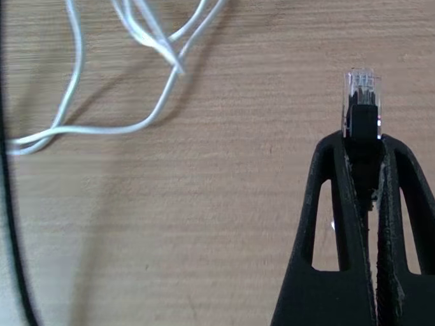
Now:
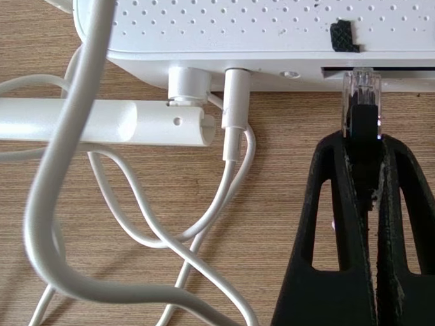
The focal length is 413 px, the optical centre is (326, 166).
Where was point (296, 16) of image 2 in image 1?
out of view
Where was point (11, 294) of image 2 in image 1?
[41, 100]
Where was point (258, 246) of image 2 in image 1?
[233, 58]
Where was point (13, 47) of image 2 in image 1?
out of view
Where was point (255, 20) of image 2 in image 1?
out of view
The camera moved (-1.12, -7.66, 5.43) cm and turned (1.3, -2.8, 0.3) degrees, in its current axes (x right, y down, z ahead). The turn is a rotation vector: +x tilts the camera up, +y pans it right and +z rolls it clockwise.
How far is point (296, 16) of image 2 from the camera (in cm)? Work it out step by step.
Same point in image 1: out of view, so can't triangulate
Estimated depth ≈ 12.3 cm
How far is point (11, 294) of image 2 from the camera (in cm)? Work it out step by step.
Same point in image 1: (41, 100)
Lens distortion: too large to triangulate
Estimated depth ≈ 15.6 cm
